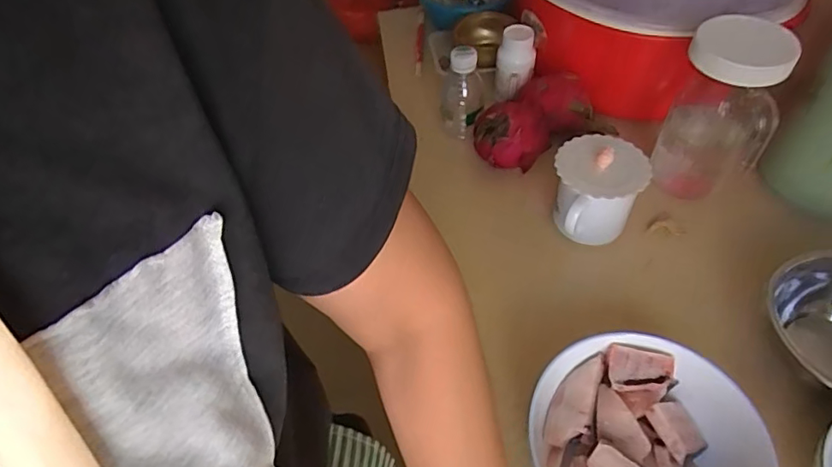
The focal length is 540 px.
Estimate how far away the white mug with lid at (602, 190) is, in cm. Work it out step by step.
Edge pixels: (599, 134), (599, 245)
Real size ≈ 11.9 cm
Size in pixels = 245 − 134 = 111 px
Distance from the camera = focal length × real size ÷ size in pixels = 540 × 11.9 ÷ 111 = 57.9 cm
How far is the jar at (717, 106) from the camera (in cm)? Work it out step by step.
Edge pixels: (757, 17), (693, 199)
Real size ≈ 21.3 cm
Size in pixels = √((757 − 693)² + (199 − 17)²) = 193 px
Distance from the camera = focal length × real size ÷ size in pixels = 540 × 21.3 ÷ 193 = 59.6 cm
